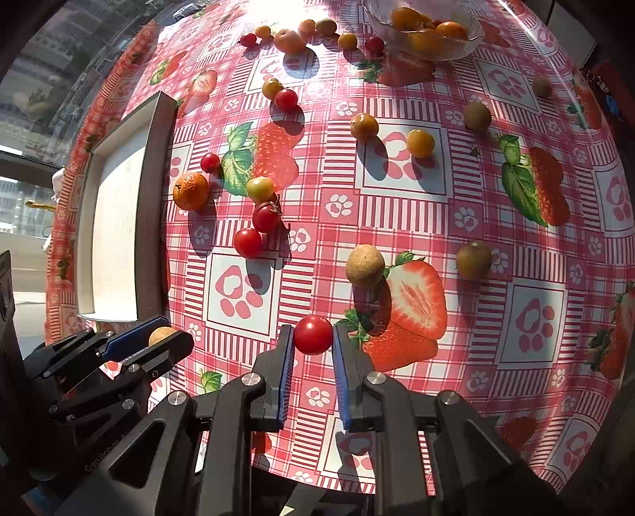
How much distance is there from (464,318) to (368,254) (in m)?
0.087

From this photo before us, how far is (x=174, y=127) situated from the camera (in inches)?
9.22

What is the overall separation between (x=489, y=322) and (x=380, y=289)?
9.0cm

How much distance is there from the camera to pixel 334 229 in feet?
0.580

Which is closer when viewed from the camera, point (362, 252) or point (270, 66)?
point (362, 252)

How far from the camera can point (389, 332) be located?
6.45 inches

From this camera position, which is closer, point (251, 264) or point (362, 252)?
point (362, 252)

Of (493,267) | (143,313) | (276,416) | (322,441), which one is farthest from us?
(143,313)

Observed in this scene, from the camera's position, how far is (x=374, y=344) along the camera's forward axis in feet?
0.546

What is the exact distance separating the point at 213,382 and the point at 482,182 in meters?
0.291

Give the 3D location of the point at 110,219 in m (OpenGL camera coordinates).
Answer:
(-0.291, 0.075, -0.259)

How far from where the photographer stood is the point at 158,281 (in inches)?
8.71

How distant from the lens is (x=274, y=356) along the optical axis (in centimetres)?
9.1

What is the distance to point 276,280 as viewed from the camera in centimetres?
18.8

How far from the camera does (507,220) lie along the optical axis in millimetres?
140

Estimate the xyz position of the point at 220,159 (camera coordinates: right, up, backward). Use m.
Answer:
(-0.089, 0.110, -0.210)

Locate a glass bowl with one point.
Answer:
(424, 29)

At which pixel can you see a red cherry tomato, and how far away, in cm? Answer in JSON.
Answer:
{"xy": [313, 334], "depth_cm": 11.1}

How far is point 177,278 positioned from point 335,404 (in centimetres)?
18.7
